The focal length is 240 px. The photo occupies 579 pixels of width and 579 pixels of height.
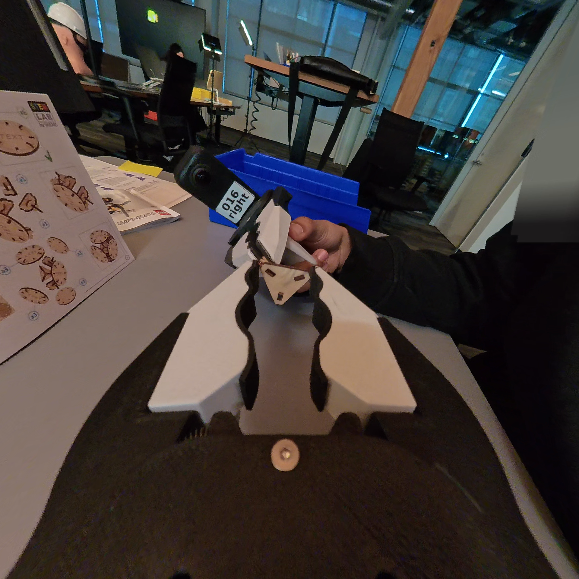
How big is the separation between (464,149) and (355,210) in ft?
16.913

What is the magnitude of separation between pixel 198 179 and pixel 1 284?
0.579 feet

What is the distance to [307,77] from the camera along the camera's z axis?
128.8 cm

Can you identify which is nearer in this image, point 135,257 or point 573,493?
point 573,493

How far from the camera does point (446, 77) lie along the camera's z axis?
14.950 ft

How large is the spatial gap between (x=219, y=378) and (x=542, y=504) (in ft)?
0.977

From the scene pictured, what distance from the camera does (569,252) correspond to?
0.239 m

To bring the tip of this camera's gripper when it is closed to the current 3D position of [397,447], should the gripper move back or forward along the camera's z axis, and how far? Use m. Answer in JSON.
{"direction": "back", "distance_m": 0.101}

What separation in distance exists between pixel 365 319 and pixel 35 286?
26.8cm

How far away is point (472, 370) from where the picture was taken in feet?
1.031

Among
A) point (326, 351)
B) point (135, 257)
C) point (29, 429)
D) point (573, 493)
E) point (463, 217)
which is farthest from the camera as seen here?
point (463, 217)

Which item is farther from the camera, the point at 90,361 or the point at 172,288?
the point at 172,288

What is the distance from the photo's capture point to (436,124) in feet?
15.833

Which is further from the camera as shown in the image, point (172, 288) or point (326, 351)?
point (172, 288)

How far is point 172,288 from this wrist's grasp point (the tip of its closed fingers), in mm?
197

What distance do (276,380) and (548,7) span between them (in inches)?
201.13

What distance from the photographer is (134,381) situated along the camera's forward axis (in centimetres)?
6.9

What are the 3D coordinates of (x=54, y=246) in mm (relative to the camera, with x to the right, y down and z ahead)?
(-214, -40, 222)

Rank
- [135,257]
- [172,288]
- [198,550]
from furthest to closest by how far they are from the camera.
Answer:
[135,257] → [172,288] → [198,550]

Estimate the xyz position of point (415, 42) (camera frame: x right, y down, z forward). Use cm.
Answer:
(232.7, -455.7, 448.0)

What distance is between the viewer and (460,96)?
4543 mm

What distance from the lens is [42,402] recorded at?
170 mm

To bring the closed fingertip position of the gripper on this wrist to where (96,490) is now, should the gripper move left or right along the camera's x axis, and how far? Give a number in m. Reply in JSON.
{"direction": "left", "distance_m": 0.038}

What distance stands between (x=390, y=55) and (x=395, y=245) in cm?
646.0

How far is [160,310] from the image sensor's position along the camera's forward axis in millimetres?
259

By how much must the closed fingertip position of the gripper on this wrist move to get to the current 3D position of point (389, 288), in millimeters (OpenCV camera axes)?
(132, 13, 168)

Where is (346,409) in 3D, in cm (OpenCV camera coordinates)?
(1.6, 3.4, 6.8)
